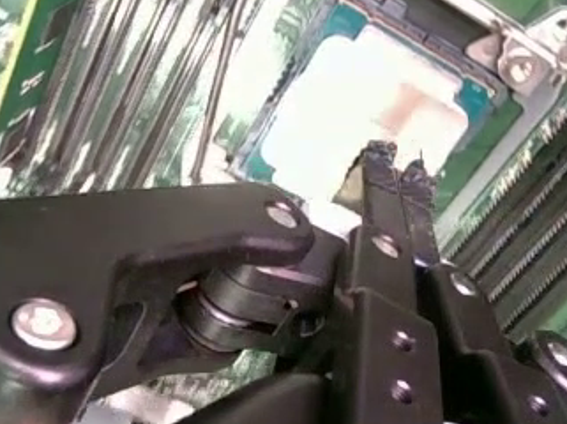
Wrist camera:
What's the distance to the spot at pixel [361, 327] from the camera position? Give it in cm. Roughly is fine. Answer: Approx. 9 centimeters
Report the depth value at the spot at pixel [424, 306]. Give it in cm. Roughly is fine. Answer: Approx. 12 centimeters
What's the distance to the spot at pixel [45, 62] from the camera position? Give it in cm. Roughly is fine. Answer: Approx. 17 centimeters
